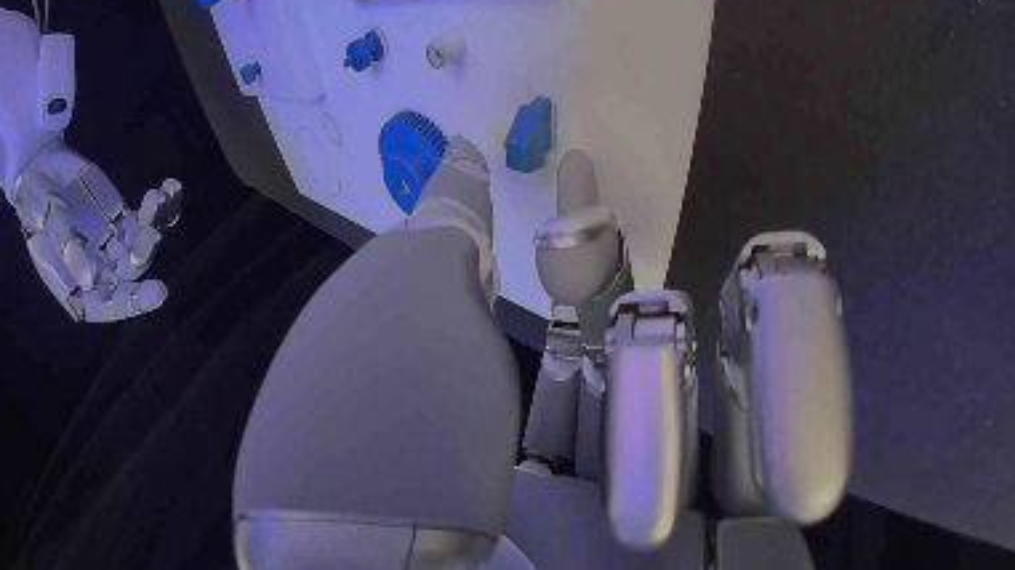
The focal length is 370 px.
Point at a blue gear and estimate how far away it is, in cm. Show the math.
Position in the image: (411, 147)
Edges: (386, 187), (427, 119)
Size in the image = √((427 − 386)² + (187 − 119)²) = 79 px
Actual size ≈ 4.6 cm
Distance = focal length × actual size / size in the image = 370 × 4.6 / 79 = 21.5 cm
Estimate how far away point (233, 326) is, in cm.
69.1
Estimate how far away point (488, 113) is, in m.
0.172
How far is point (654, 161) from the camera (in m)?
0.138
